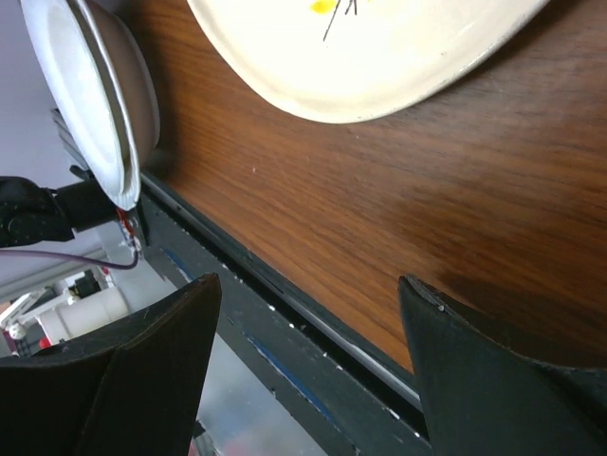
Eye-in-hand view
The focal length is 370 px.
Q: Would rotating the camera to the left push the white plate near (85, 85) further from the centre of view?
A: no
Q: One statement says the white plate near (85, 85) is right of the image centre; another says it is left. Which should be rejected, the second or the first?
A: the first
